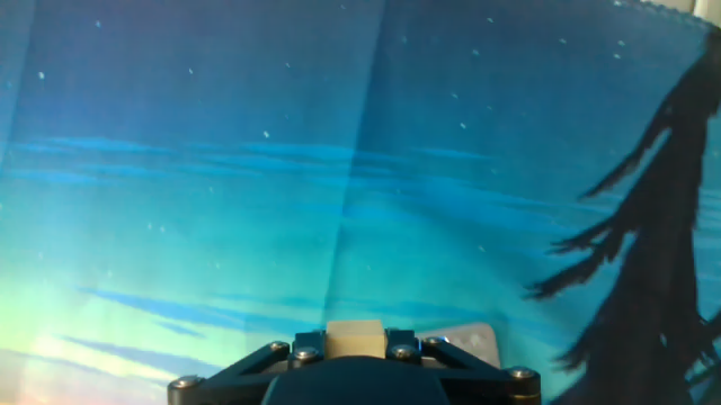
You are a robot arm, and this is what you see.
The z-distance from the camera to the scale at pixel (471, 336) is 33 cm.
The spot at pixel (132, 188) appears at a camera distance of 33 cm.
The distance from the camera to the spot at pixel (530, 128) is 34 cm.
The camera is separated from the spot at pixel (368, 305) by 34 cm.
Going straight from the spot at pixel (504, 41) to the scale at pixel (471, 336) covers 20 cm.
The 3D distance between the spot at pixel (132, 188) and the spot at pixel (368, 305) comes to 17 cm.
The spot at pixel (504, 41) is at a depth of 34 cm.
